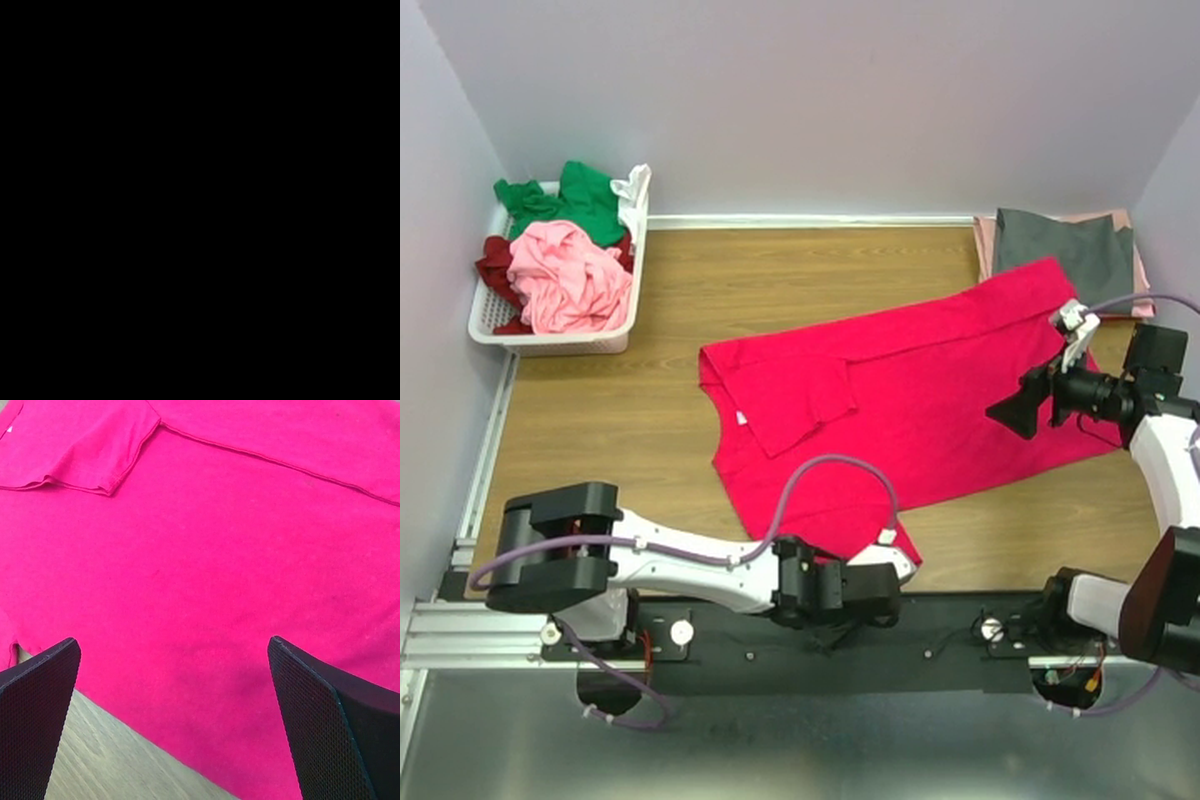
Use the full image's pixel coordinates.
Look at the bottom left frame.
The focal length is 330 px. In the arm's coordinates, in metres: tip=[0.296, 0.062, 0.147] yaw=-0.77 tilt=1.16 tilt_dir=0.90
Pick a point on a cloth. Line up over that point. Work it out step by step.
Cloth: pixel (208, 550)
Going straight down, the gripper lands at: (215, 667)
Gap right in the image: about -0.003 m
Gap up in the image: about 0.105 m
Image right, in the arm's axes = (cos(yaw), sin(yaw)) = (cos(-0.77), sin(-0.77)) = (0.718, -0.696)
Image up, in the arm's axes = (-sin(yaw), cos(yaw)) = (0.696, 0.718)
Move = gap right * image right + gap up * image up = -0.003 * (0.718, -0.696) + 0.105 * (0.696, 0.718) = (0.071, 0.077) m
Goal = tip + move = (0.296, 0.062) + (0.071, 0.077) = (0.367, 0.139) m
Length of the move = sqrt(0.071^2 + 0.077^2) = 0.105 m
Lined up to begin with (within 0.02 m)? 0.105 >= 0.02, so no
